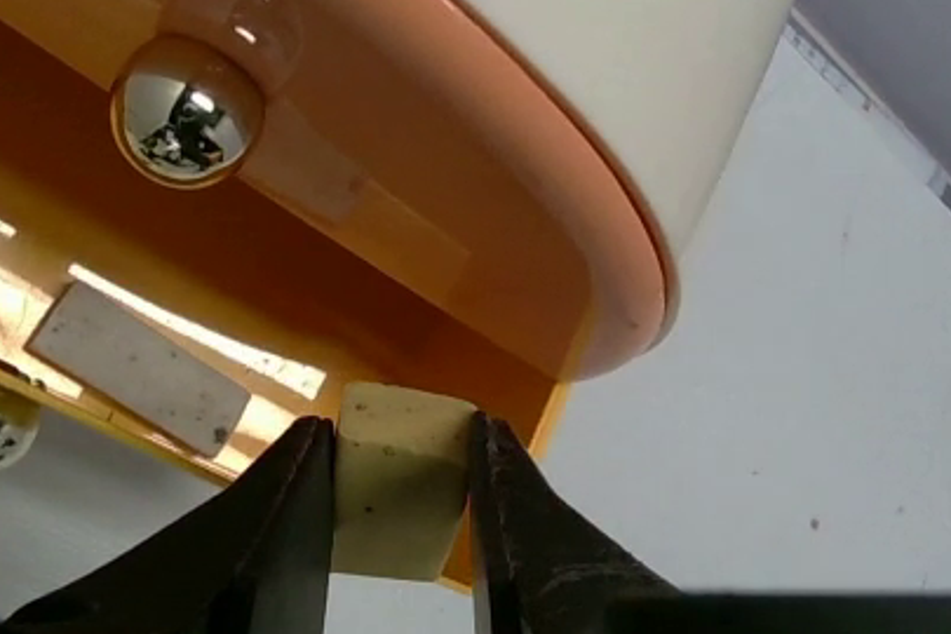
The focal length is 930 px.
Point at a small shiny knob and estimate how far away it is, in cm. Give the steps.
Pixel: (184, 109)
Endpoints: (122, 77), (244, 153)
Size in the image = √((244 − 122)² + (153 − 77)²) = 144 px
True size ≈ 2.1 cm
Distance from the camera = focal length × true size / size in the image = 930 × 2.1 / 144 = 13.6 cm
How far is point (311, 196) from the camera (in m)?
0.168
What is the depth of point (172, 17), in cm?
13.1
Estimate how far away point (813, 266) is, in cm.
51.0
